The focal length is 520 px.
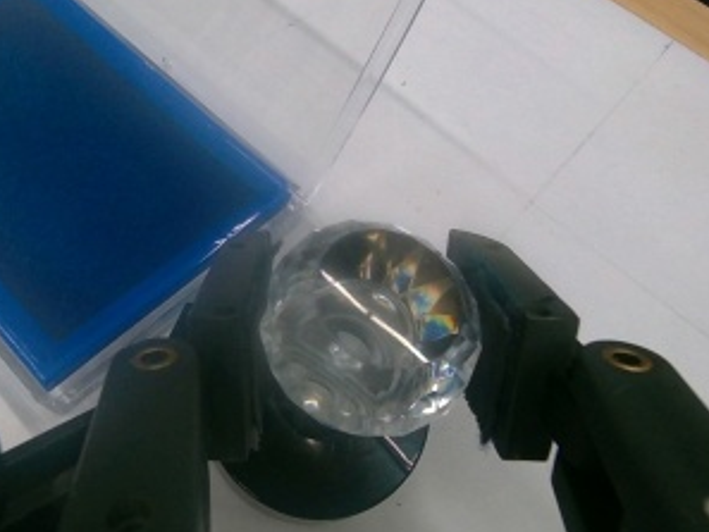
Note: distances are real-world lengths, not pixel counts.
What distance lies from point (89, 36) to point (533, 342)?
166 mm

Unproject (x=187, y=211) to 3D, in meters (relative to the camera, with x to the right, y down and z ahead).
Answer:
(-0.047, -0.015, 0.141)

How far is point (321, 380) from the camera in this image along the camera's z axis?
7.8 cm

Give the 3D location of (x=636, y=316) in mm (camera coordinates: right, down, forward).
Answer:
(93, 17, 180)

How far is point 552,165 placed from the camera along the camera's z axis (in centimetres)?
20.6

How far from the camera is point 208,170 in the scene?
0.489ft

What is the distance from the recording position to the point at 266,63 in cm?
19.8

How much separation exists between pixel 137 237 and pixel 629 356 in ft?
0.377

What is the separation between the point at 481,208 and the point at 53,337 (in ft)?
0.459

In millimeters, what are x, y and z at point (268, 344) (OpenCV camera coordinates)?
(-13, 12, 80)

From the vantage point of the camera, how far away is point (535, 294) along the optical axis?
8.2 centimetres

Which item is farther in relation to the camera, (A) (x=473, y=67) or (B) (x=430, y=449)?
(A) (x=473, y=67)

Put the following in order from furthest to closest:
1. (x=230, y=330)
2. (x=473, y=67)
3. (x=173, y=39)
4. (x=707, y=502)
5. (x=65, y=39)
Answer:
(x=473, y=67)
(x=173, y=39)
(x=65, y=39)
(x=230, y=330)
(x=707, y=502)

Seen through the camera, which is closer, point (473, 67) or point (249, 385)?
point (249, 385)

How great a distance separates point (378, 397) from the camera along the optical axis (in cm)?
7.8

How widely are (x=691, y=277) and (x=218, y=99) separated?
18.1 centimetres

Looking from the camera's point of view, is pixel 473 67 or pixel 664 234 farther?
pixel 473 67

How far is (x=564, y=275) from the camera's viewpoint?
0.181 m

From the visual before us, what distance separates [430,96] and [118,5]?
0.128m

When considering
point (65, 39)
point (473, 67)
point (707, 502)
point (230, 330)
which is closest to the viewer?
point (707, 502)

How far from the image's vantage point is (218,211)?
143 mm

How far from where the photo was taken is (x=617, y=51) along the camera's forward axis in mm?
255

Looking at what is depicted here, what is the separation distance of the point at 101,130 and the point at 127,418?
0.117 metres
